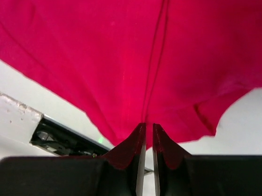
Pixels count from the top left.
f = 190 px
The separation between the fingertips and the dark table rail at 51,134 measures 8 in.
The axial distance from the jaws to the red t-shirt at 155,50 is 2 in.
